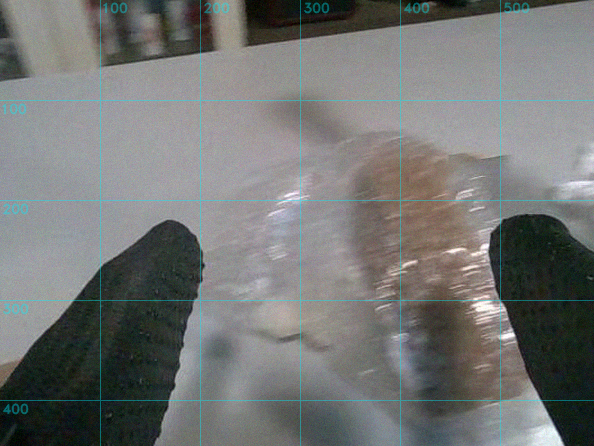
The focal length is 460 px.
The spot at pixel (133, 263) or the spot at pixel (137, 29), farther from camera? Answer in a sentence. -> That would be the spot at pixel (137, 29).
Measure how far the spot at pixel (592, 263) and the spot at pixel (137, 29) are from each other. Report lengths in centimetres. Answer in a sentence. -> I get 97.3 centimeters.
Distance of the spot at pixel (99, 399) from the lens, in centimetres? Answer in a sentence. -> The camera is 6.1 centimeters from the spot at pixel (99, 399).
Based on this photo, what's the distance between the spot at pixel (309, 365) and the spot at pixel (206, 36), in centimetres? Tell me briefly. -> Around 87.4 centimeters, point to point.
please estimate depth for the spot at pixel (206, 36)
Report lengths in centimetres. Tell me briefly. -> Looks like 91.6 centimeters.
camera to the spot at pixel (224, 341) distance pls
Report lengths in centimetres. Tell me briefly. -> Roughly 20.1 centimeters from the viewpoint.
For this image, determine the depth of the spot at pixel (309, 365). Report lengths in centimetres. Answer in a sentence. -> The depth is 18.6 centimeters.
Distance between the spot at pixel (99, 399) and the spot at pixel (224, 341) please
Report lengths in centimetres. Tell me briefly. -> approx 14.3 centimeters
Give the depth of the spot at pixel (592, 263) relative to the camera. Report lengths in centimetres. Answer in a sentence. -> I'd say 7.4 centimeters.
